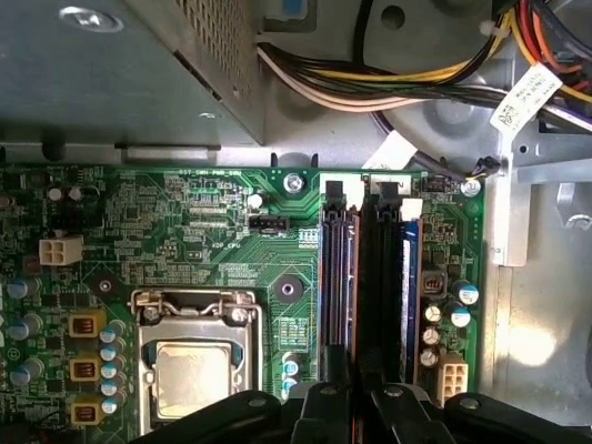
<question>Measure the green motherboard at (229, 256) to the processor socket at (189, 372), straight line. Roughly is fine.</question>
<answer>Approx. 5cm.</answer>
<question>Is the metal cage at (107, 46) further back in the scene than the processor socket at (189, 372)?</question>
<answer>Nope.</answer>
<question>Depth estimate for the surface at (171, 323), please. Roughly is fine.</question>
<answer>Approx. 18cm.</answer>
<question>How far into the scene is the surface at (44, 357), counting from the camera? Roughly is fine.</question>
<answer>Approx. 19cm.</answer>
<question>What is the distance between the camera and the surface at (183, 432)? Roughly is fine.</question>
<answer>Approx. 9cm.</answer>
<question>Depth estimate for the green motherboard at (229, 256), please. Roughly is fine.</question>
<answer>Approx. 18cm.</answer>
